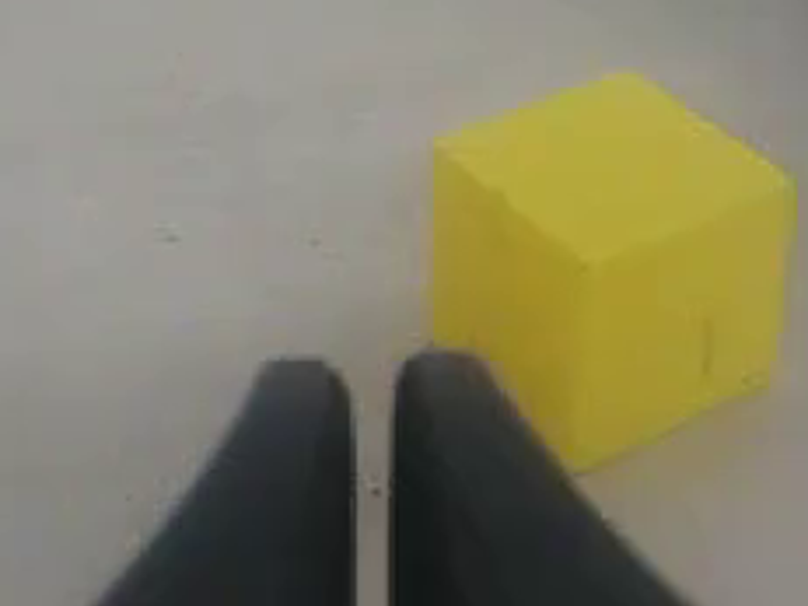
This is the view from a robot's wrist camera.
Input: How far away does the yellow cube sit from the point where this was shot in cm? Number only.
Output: 36.8
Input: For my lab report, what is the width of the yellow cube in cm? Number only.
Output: 9.3
